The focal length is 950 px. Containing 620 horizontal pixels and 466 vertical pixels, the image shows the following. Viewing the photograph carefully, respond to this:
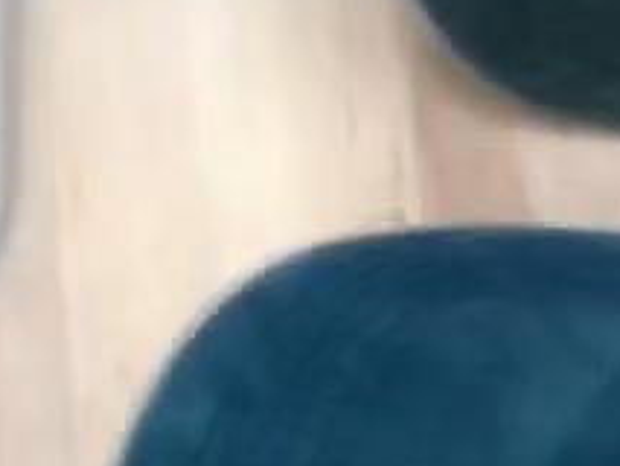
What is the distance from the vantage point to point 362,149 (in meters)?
0.24

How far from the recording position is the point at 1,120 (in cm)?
26.7

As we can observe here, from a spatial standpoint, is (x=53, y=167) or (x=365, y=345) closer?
(x=365, y=345)

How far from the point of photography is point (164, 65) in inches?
10.28

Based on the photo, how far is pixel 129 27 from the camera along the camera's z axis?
10.57 inches

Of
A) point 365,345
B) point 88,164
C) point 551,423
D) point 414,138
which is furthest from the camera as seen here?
point 88,164

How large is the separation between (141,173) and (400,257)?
0.09 metres

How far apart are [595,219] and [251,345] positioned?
8.8 centimetres

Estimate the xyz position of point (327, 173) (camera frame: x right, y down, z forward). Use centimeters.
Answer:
(0.5, -1.4, 23.7)

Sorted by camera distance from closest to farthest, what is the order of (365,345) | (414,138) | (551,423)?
(551,423)
(365,345)
(414,138)

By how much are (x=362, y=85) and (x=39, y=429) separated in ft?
0.37

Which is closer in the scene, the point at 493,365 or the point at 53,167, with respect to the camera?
the point at 493,365

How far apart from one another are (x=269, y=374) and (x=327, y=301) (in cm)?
1.8

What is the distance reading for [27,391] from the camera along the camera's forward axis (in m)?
0.24

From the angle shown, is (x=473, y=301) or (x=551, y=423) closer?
(x=551, y=423)

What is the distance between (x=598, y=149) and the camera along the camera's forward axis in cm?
22.1

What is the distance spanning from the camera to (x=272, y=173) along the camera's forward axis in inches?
9.50

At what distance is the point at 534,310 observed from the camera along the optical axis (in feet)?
0.55

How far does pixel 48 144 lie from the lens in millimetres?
261

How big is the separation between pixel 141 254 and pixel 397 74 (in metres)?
0.08

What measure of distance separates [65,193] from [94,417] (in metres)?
0.06

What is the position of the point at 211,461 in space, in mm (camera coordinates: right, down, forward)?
(-17, 40, 169)

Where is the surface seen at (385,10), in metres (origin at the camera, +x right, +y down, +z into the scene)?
(0.020, -0.056, 0.251)
